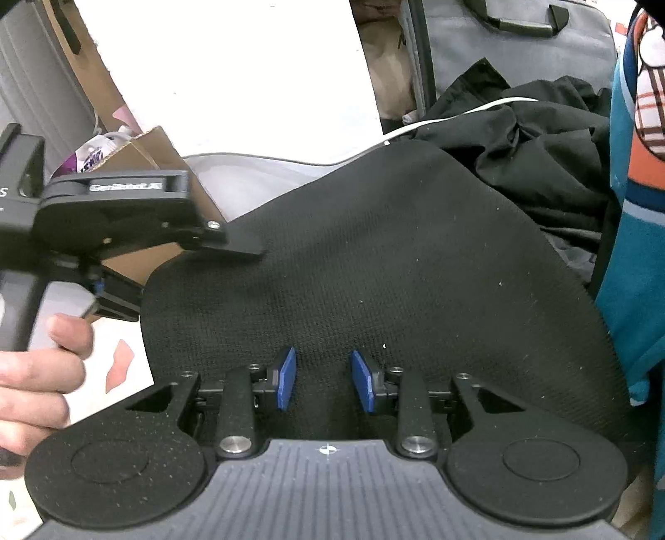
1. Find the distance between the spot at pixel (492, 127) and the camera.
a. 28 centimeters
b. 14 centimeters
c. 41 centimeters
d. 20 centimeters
a. 28 centimeters
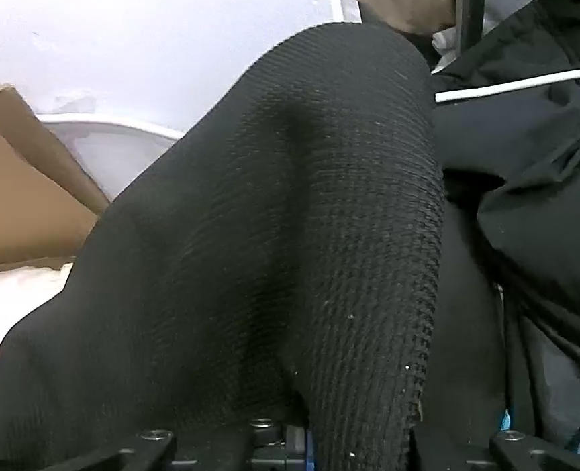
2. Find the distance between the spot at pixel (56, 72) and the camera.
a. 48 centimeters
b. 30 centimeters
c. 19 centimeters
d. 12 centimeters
b. 30 centimeters
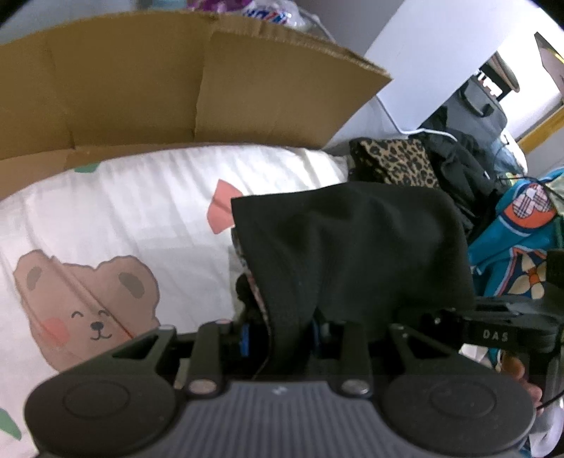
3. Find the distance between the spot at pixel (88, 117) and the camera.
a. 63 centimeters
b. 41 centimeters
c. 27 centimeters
c. 27 centimeters
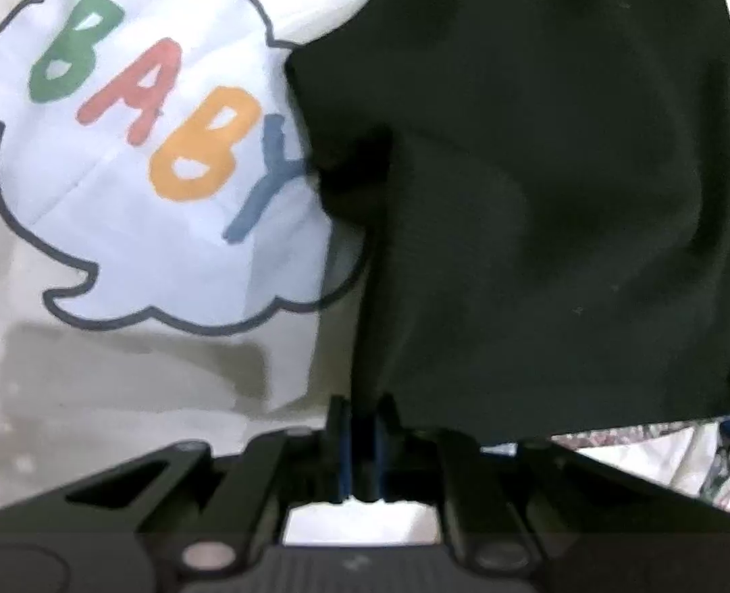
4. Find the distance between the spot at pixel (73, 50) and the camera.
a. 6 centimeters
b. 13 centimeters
b. 13 centimeters
